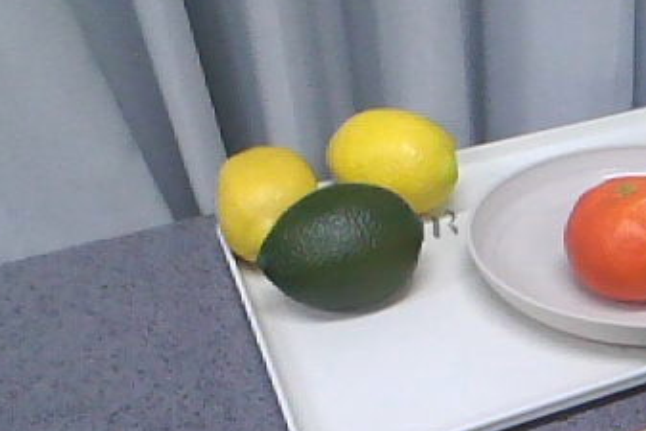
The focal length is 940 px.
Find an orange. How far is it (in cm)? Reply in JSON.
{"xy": [633, 236], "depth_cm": 45.7}
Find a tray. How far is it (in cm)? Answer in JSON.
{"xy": [428, 374], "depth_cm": 45.8}
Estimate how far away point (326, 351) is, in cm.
47.8
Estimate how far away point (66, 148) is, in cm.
55.9
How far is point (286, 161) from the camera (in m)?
0.535
